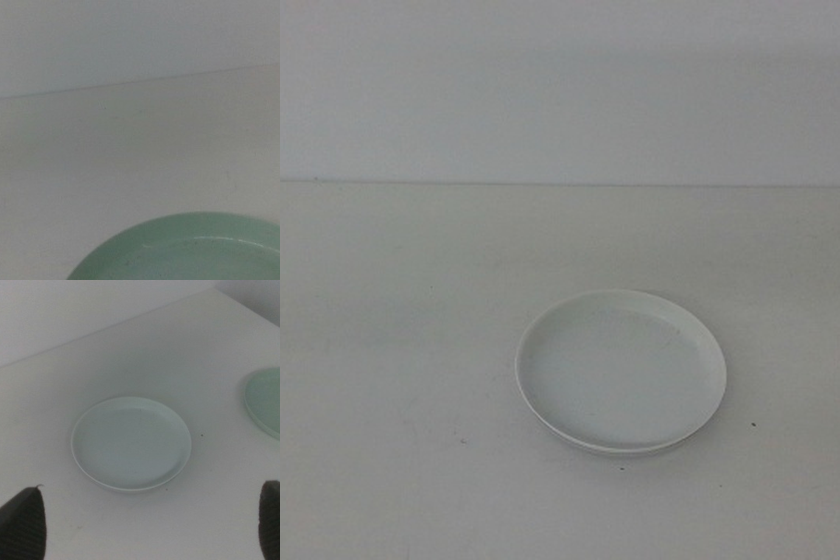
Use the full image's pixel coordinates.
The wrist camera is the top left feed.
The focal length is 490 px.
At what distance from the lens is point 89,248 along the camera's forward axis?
37.2 centimetres

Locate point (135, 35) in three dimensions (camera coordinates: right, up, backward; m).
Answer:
(-0.005, 0.130, -0.609)

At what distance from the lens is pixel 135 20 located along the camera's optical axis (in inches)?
23.60

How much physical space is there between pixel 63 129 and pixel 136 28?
0.519 feet

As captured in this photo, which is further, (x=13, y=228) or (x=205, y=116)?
(x=205, y=116)

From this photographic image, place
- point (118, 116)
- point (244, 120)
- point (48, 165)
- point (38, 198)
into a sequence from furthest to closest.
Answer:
point (118, 116) > point (244, 120) > point (48, 165) > point (38, 198)

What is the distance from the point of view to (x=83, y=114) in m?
0.580

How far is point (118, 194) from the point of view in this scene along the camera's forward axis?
0.431m

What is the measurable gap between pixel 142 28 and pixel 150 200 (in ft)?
0.873

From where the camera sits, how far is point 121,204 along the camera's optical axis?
41.8 centimetres

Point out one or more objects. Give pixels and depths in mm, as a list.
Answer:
- pale green bowl (187,274): 339 mm

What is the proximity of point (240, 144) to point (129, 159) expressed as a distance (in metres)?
0.108

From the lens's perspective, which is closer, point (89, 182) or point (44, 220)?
point (44, 220)

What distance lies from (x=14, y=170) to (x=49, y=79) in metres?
0.185

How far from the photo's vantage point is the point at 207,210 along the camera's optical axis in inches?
15.67

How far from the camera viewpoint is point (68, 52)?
0.617m

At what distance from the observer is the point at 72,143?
524mm

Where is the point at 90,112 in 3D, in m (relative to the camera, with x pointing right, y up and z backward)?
(-0.058, 0.032, -0.583)
